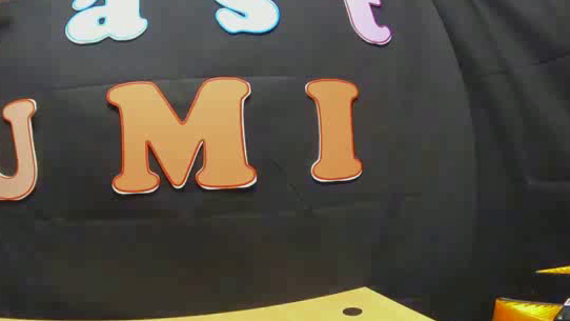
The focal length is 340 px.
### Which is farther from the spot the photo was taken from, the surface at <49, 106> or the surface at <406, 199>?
the surface at <406, 199>

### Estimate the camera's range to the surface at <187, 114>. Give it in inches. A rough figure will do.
~34 inches

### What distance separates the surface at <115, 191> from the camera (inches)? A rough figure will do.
~31 inches

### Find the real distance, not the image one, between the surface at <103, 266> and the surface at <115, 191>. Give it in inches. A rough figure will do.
~10 inches

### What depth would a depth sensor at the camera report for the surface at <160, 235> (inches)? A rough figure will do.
~33 inches

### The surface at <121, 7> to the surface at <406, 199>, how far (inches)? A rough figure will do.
~42 inches

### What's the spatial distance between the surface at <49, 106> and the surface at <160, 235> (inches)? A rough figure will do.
~21 inches

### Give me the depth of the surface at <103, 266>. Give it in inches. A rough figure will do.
~30 inches

